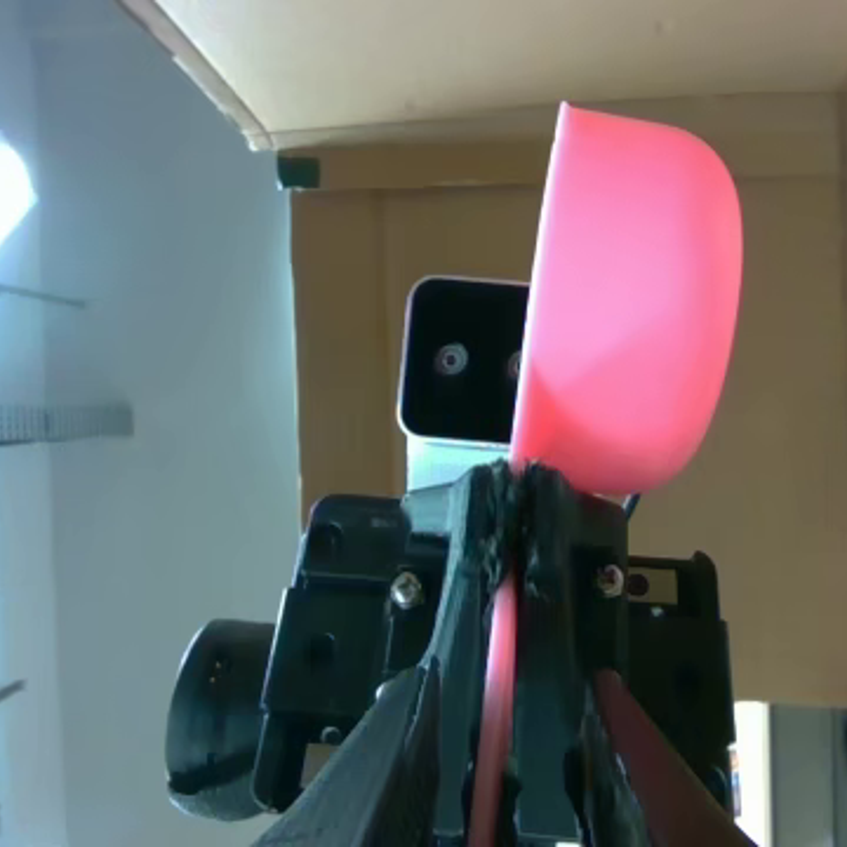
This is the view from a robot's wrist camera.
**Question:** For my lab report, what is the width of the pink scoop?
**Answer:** 3.2 cm

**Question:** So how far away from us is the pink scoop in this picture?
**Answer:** 11.8 cm

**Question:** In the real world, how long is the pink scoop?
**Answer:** 6.1 cm

